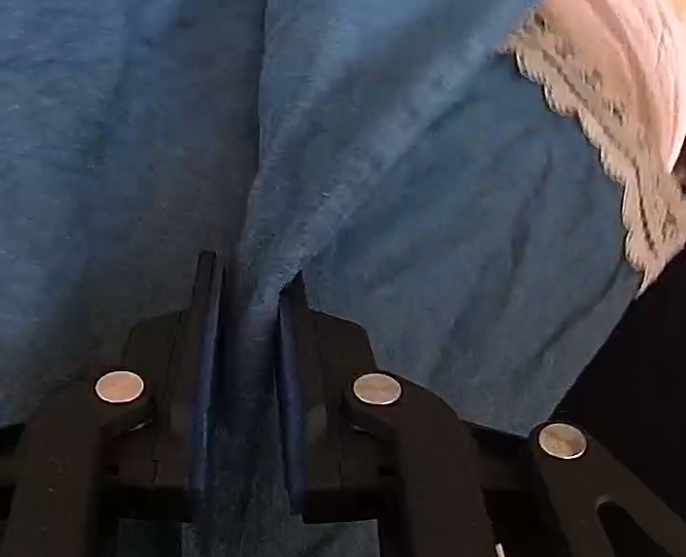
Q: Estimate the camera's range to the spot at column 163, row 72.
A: 14.2 cm
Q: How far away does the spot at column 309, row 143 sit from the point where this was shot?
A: 14.1 cm
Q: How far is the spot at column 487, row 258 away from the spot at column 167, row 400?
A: 12.4 cm
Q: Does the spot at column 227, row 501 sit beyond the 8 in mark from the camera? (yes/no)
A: no
